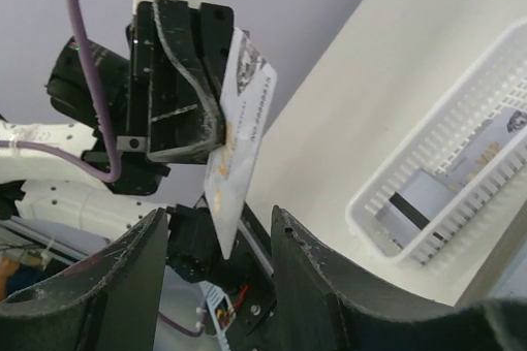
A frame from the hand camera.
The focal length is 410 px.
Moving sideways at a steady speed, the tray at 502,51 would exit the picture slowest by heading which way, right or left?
Left.
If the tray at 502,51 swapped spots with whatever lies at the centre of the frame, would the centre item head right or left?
Right.
